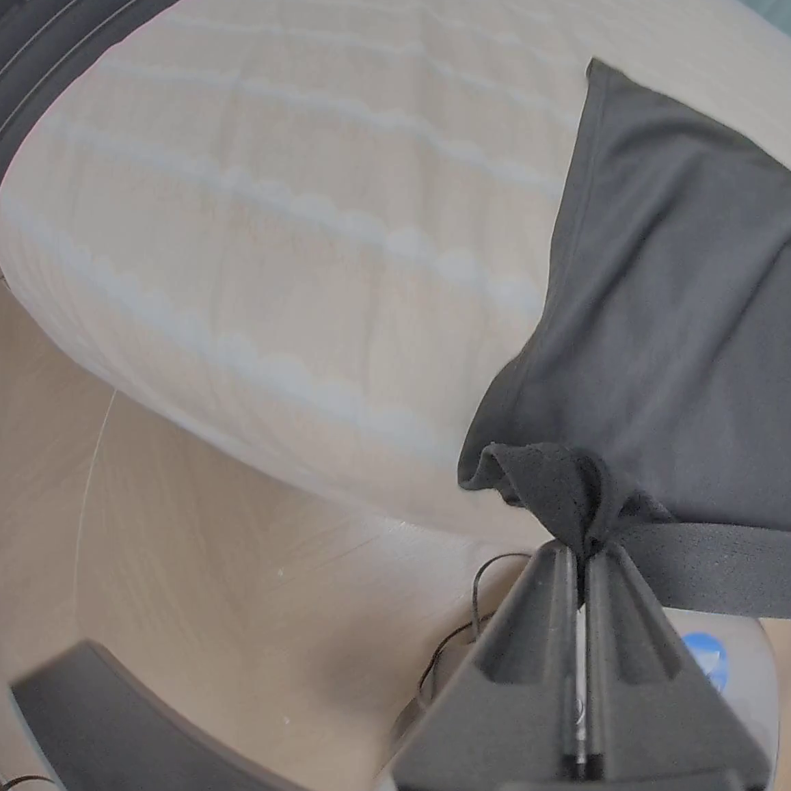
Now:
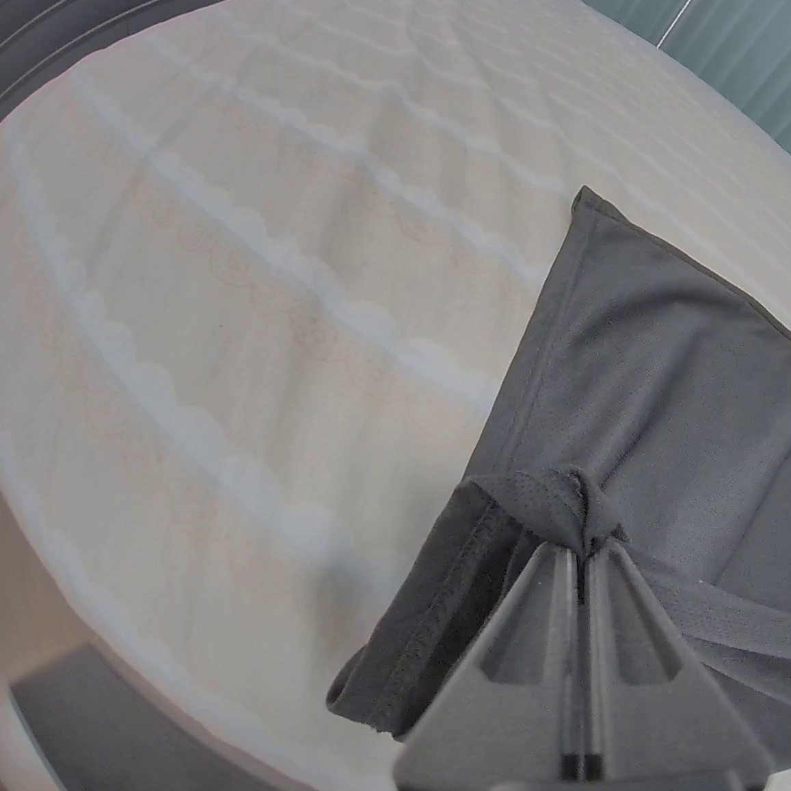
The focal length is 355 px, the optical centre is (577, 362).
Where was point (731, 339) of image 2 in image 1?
[731, 161]
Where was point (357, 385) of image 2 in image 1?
[470, 186]
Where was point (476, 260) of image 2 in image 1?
[528, 112]
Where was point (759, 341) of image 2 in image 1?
[756, 165]
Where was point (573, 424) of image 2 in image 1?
[622, 201]
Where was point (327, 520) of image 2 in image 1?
[469, 261]
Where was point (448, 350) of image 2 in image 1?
[525, 164]
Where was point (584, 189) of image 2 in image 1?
[594, 59]
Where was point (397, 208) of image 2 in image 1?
[460, 85]
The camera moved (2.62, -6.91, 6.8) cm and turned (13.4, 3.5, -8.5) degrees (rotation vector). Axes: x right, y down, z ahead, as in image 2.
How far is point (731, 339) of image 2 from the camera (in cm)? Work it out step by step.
Same point in image 1: (731, 161)
Lens distortion: too large to triangulate
Depth by eye ~ 23.4 cm
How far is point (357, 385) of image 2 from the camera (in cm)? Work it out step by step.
Same point in image 1: (470, 186)
Lens distortion: too large to triangulate
Depth by eye ~ 12.2 cm
